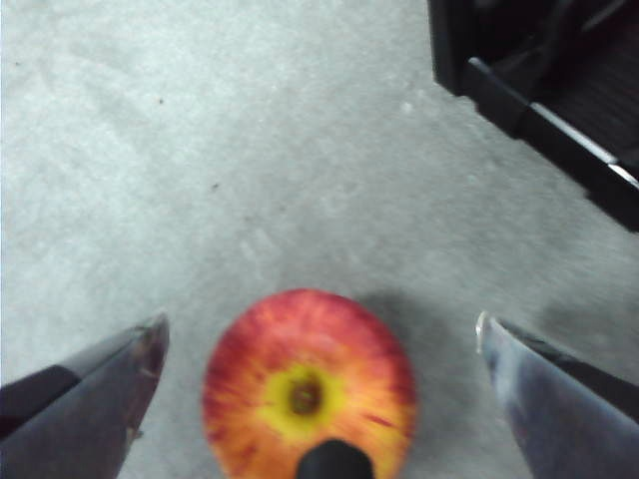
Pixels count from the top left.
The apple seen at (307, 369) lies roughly 1.4cm from the fingertips.
